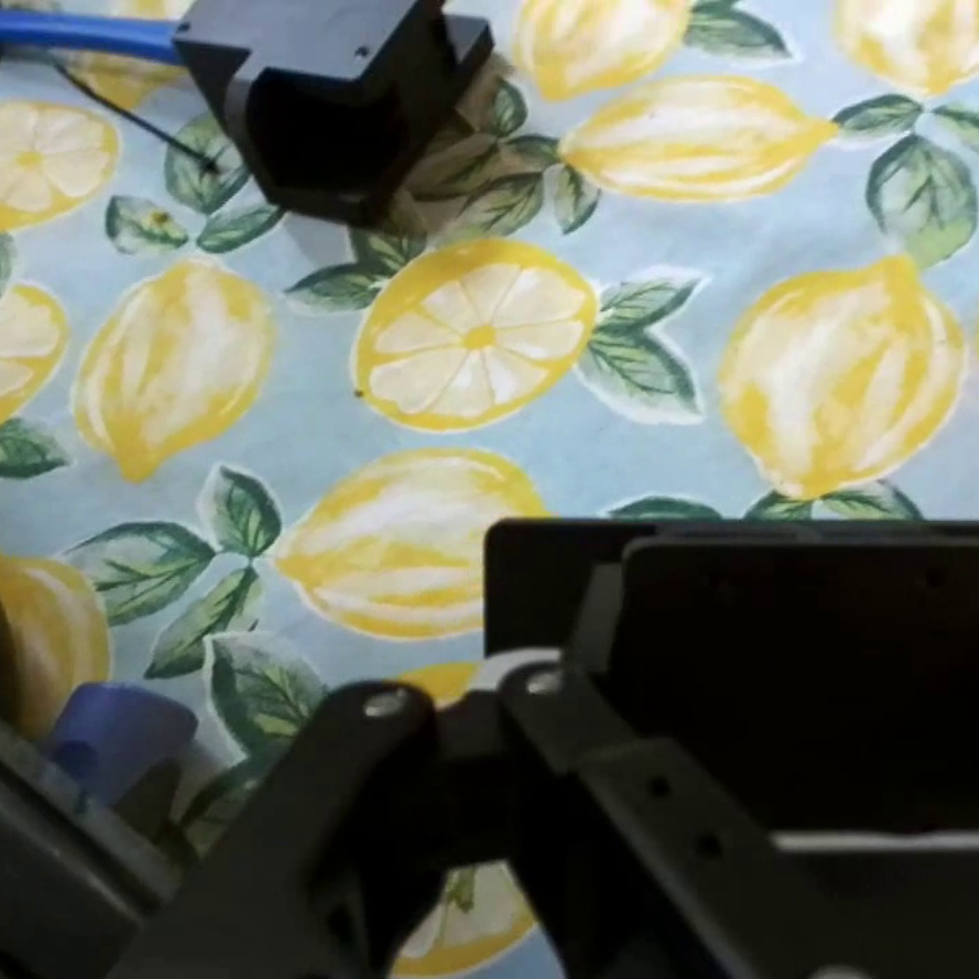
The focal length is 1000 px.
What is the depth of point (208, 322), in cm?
34.7
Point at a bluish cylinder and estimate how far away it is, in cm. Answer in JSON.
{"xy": [116, 734], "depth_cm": 24.2}
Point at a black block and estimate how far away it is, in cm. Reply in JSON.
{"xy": [337, 91], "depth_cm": 33.2}
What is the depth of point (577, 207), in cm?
35.1
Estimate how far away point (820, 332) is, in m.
0.311
